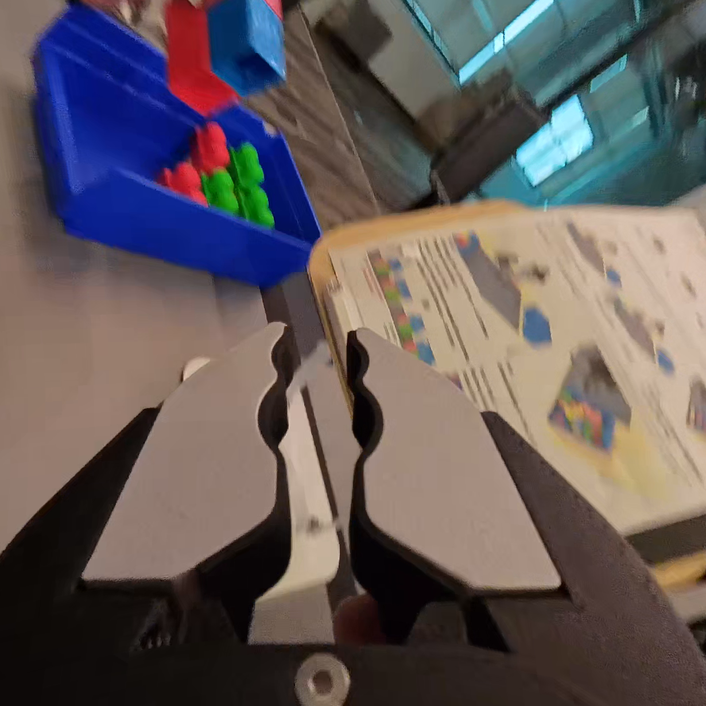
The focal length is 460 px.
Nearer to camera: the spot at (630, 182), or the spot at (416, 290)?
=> The spot at (416, 290)
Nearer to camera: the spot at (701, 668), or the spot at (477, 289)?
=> The spot at (701, 668)
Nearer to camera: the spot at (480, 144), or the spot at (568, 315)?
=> The spot at (568, 315)
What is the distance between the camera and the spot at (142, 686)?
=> Approximately 48 mm
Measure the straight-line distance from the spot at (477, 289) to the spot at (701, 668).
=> Approximately 372 mm
